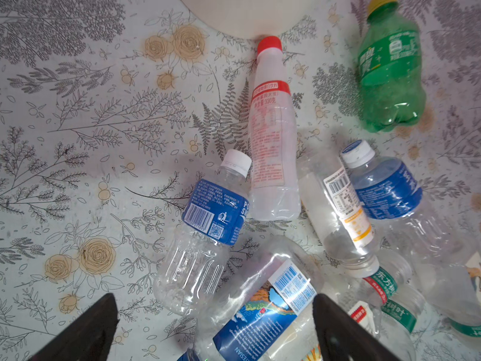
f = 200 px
- I need to line up with the blue-labelled bottle seen at (191, 268). How far sideways in centimetres?
= left 2.2
- Tell me the along-axis distance from the gripper's tips to the blue label seen at (215, 211). Measure in centimetres. Number only.
= 10.1
- left/right distance from the fingertips to the red cap seen at (271, 41)
Measure in centimetres.
= right 7.0
- left/right distance from the fingertips to the blue label seen at (215, 211)
Measure in centimetres.
= right 0.1
- Is the red cap seen at (271, 41) higher or lower than the gripper's aim point in the wrist camera, and by what distance in centimetres?
= up 12.8
- Report the distance the red cap seen at (271, 41) lies ahead of the fingertips along the gripper's heading. Measure in centimetres. Number only.
= 22.9
